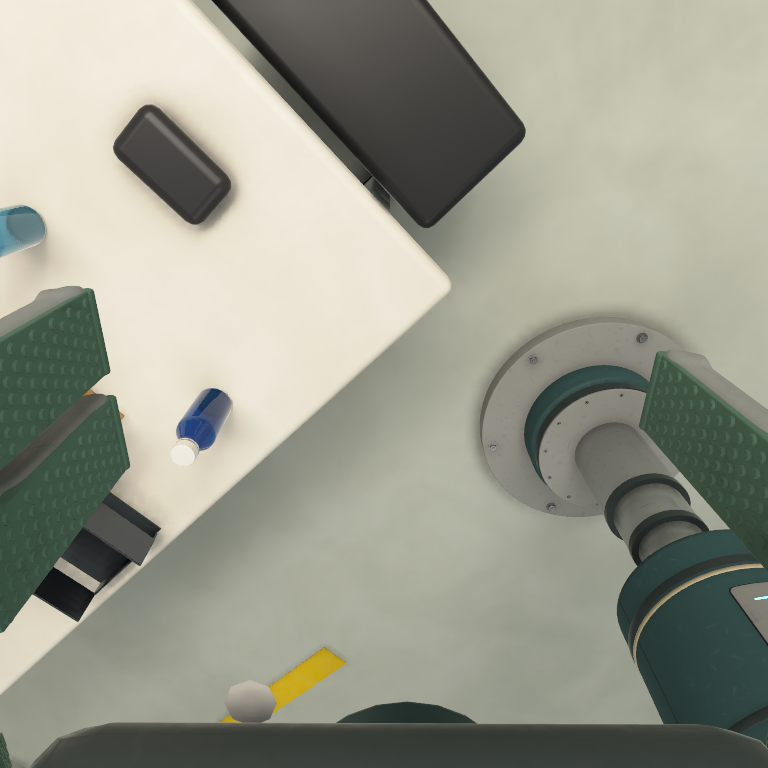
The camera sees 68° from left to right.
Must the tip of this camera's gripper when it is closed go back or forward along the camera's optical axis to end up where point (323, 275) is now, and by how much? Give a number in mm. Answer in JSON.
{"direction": "forward", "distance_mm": 397}

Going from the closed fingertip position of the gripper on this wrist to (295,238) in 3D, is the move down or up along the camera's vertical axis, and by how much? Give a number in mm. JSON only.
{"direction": "up", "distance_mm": 143}

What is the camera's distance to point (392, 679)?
190.3 centimetres

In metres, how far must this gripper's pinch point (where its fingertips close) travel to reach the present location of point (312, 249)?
0.414

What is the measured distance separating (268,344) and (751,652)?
0.684 m

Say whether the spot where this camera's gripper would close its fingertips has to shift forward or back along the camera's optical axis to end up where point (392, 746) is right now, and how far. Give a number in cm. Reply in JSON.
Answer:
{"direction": "back", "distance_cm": 15.3}

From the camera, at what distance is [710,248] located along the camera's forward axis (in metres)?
1.292

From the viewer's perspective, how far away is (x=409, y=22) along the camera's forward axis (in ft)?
2.386

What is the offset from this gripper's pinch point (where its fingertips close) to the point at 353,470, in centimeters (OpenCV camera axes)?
(-8.3, 23.5, 137.6)

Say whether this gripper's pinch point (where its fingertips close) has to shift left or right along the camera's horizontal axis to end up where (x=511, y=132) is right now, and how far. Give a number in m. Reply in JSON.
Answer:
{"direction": "right", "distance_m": 0.176}

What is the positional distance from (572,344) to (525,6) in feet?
2.305

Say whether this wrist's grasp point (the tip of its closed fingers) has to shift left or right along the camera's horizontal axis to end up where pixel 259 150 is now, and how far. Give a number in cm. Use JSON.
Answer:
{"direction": "left", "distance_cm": 11.4}

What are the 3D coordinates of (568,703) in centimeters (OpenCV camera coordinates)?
(63.2, 109.5, 194.9)

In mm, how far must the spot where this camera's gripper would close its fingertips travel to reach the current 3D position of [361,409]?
1299

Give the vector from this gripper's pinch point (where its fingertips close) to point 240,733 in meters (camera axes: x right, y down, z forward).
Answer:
(-0.005, 0.013, -0.153)

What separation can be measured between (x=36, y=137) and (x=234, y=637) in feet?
5.495

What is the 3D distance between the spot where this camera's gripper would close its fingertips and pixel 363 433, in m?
1.334

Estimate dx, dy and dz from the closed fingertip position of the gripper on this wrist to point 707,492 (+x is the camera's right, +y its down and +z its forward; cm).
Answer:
(8.3, 2.7, -3.1)

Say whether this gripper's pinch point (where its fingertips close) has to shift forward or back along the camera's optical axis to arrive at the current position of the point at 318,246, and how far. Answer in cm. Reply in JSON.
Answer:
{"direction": "forward", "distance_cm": 38.5}

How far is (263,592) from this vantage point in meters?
1.742
